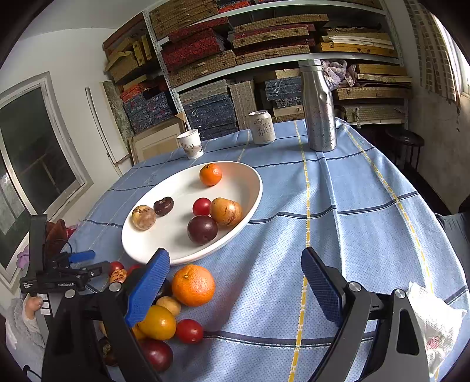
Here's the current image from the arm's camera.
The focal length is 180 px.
Can you tell me whether the small orange at x=211, y=174 or the small red tomato at x=189, y=331 is smaller in real life? The small red tomato.
To be horizontally centred in the wrist-camera photo, does the yellow-orange fruit at x=157, y=322 need to move right or left? Right.
If the robot picked up the small orange at x=211, y=174, which horizontal direction would it need to carry it to reach the tall steel flask? Right.
Does the russet pear span more than 2 centimeters in width? Write 1 for yes and 0 for no. 1
